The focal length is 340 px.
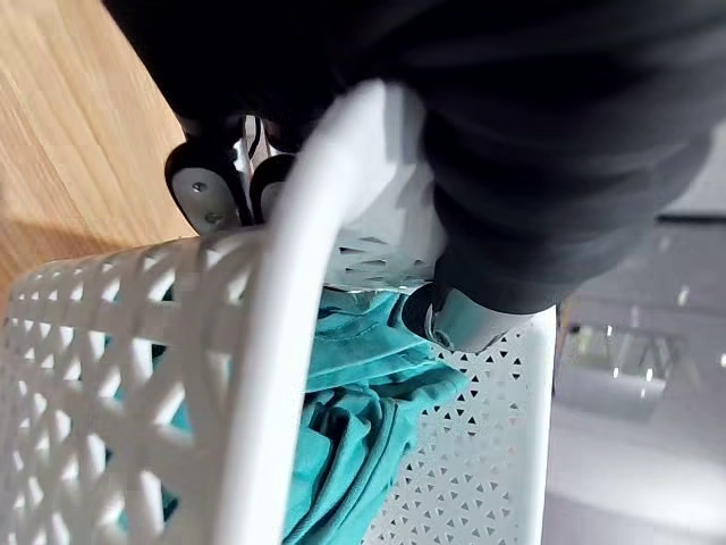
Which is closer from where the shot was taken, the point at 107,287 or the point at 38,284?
the point at 107,287

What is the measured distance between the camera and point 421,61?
54 mm

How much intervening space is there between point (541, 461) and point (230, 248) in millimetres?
234

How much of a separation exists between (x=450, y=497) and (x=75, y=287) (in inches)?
9.26

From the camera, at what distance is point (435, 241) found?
83 mm

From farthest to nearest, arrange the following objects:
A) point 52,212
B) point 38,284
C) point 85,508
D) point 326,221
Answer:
point 52,212 > point 38,284 > point 85,508 > point 326,221

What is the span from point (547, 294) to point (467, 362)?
5.93 inches

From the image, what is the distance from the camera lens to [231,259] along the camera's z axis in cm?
6.1

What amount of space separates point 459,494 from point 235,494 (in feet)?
0.730

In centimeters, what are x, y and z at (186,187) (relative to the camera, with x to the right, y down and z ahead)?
(-5.0, -2.6, 9.2)

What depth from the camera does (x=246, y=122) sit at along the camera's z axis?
88 millimetres

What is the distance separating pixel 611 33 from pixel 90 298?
0.124m

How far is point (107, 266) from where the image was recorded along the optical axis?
92 millimetres

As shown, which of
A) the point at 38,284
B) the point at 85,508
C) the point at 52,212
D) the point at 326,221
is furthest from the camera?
the point at 52,212

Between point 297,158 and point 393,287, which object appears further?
point 393,287

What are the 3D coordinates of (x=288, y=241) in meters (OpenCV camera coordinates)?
(-0.013, -0.007, 0.052)

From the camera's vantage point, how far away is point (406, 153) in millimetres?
63

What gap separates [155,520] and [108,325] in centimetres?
4.8

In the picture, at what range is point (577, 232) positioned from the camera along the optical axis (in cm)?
6.6

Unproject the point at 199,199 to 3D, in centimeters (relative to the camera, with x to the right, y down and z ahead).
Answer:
(-4.8, -2.4, 9.5)

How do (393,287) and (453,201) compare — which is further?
(393,287)

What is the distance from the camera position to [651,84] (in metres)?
0.045

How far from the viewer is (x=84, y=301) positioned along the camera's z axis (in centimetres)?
9.6
